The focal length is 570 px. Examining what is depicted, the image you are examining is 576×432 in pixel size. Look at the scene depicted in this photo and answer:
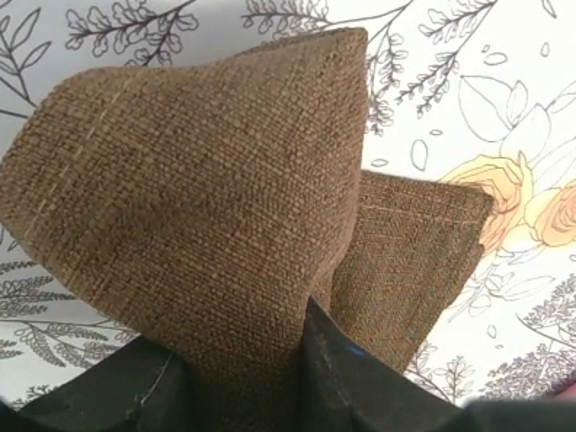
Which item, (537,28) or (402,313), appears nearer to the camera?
(537,28)

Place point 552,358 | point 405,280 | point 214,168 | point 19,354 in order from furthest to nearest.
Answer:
point 552,358 → point 405,280 → point 19,354 → point 214,168

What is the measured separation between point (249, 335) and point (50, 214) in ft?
0.138

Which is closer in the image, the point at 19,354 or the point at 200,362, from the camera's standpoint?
the point at 200,362

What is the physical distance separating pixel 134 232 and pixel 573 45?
0.386 ft

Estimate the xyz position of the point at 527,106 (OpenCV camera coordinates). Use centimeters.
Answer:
(6.2, -2.8, 15.2)

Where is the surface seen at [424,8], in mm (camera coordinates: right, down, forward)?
(29, -45, 126)

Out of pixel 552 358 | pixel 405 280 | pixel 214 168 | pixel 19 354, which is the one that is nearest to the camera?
pixel 214 168

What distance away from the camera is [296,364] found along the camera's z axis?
113 millimetres

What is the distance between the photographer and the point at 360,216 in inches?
5.98

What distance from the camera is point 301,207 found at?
10.4 cm

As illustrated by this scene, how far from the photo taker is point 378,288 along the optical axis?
0.170 m

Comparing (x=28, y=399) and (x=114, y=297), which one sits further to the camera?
(x=28, y=399)

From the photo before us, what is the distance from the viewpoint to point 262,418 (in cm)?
11.5

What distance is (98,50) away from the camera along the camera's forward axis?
10.7 centimetres

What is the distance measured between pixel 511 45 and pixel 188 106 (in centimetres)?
8.3

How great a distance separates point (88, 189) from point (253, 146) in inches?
1.18

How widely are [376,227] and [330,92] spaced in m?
0.058

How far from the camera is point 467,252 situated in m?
0.174

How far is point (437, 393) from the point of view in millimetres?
216

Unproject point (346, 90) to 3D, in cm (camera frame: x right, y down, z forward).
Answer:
(1.1, -2.4, 11.1)

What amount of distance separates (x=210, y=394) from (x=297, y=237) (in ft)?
0.116

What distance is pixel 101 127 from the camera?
9.9 centimetres
